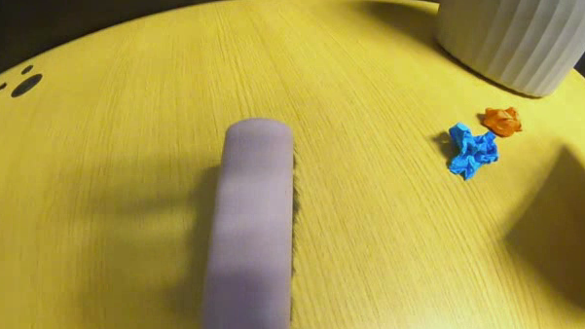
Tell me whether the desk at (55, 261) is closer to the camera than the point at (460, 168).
Yes

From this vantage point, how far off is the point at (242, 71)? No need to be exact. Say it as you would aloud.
Twenty-seven centimetres

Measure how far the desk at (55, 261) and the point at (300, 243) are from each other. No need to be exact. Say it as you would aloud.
Sixteen centimetres

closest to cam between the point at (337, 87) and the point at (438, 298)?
The point at (438, 298)

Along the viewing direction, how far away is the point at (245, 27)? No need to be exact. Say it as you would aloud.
Thirty-three centimetres

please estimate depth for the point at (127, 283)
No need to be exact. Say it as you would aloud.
Fifteen centimetres

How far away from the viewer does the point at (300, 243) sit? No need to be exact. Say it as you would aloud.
Seventeen centimetres

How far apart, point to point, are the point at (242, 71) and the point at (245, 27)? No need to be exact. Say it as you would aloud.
Eleven centimetres

